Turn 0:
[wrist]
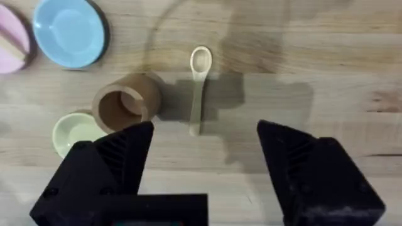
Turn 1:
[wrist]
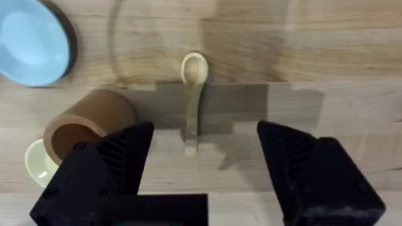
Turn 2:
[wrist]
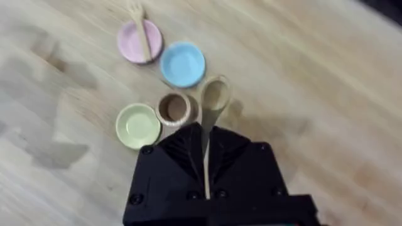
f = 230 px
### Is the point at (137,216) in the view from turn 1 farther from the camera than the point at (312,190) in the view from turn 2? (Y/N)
N.

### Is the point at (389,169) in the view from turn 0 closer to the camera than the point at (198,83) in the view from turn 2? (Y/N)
Y.

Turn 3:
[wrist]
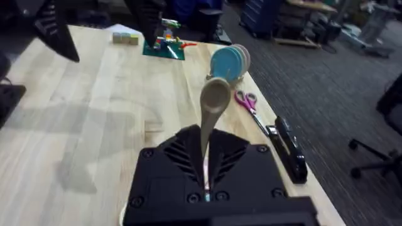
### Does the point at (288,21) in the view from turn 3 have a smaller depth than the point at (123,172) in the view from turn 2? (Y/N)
N.

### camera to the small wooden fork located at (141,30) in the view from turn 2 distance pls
41 cm.

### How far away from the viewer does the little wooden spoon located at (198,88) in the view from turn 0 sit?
27 cm.

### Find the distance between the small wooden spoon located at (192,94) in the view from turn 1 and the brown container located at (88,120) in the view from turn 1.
9 cm.

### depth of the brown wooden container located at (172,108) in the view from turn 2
37 cm.

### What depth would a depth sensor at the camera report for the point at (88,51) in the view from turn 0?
26 cm.

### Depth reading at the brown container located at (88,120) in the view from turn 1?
18 cm.

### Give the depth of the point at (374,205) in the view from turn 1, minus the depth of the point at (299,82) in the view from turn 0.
-17 cm.

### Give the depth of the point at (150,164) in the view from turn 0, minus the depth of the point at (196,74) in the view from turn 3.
-51 cm.

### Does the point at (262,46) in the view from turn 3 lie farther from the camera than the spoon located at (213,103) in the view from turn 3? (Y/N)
Y.

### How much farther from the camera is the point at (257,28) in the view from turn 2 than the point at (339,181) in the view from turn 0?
31 cm.

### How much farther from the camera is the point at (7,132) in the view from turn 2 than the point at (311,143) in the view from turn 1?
28 cm.

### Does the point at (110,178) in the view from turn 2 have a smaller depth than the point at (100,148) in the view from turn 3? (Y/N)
Y.

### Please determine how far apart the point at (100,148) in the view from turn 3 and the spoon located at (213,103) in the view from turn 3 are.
39 cm.

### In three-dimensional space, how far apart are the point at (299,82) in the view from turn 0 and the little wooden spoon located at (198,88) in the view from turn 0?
12 cm.

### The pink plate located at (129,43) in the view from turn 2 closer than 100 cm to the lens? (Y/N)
Y.

